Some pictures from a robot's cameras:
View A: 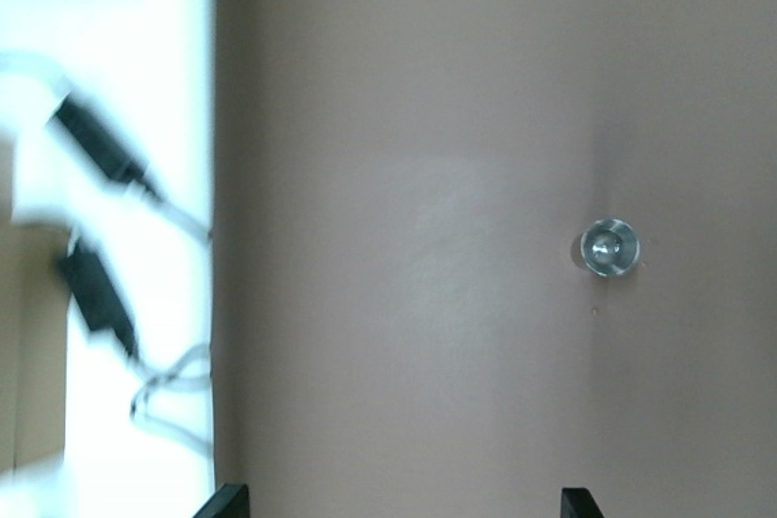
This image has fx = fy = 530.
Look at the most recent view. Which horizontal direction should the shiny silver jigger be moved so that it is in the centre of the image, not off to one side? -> left
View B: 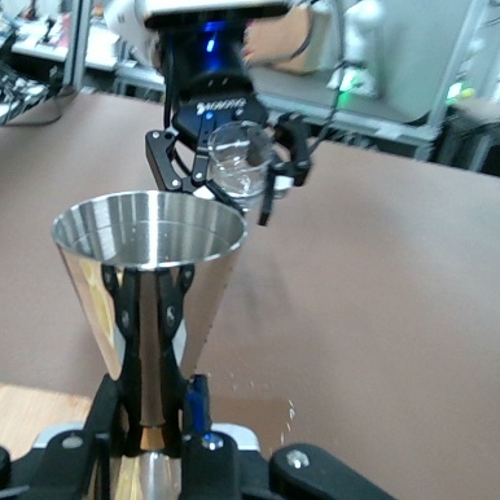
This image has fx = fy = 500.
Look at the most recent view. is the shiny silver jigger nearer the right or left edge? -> left
